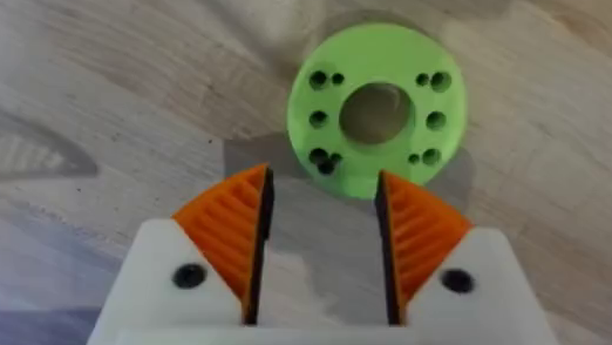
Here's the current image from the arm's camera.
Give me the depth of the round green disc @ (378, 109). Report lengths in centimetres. Roughly 22.5 cm from the viewpoint.
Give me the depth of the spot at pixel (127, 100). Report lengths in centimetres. Roughly 22.7 cm from the viewpoint.
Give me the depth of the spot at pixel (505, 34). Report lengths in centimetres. Roughly 21.1 cm from the viewpoint.
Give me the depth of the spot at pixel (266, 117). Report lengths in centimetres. Roughly 22.9 cm from the viewpoint.
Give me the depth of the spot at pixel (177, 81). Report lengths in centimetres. Roughly 22.3 cm from the viewpoint.
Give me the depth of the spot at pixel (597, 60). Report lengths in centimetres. Roughly 21.5 cm from the viewpoint.
